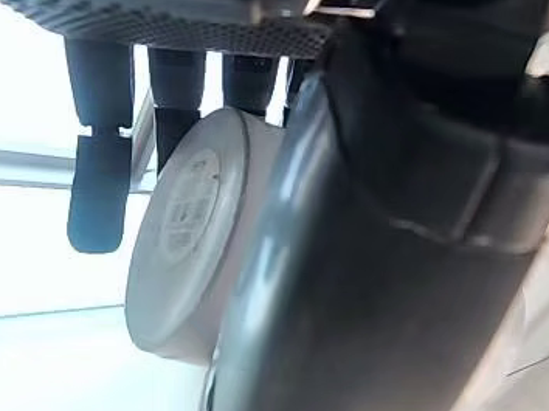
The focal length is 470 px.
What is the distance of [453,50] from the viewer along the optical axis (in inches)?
2.00

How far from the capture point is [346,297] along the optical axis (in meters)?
0.057

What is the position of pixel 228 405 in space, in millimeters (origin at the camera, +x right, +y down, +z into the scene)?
(-7, 30, 73)

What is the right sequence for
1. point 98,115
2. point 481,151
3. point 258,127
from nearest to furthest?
1. point 481,151
2. point 258,127
3. point 98,115

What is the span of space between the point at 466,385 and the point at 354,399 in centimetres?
1.5

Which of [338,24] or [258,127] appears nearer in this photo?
[338,24]

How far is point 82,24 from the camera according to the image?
0.258ft

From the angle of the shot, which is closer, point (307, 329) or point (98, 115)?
point (307, 329)

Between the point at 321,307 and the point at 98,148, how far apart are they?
114 mm

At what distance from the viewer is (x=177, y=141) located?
0.488ft

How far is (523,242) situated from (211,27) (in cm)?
5.9

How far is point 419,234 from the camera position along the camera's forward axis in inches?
2.07

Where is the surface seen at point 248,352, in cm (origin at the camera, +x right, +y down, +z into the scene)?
(-0.4, 2.0, 6.8)

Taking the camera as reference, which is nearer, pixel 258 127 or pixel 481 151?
pixel 481 151

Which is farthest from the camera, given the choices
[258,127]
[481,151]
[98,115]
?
[98,115]

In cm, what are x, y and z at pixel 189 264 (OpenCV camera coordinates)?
(-1.9, 1.3, 10.6)

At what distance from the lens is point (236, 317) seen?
72 millimetres

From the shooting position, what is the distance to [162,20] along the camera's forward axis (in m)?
0.079

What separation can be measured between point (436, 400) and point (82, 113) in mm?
122

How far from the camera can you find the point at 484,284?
2.24 inches

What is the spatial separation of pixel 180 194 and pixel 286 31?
0.052 meters

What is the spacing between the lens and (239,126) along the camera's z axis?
11.3 centimetres
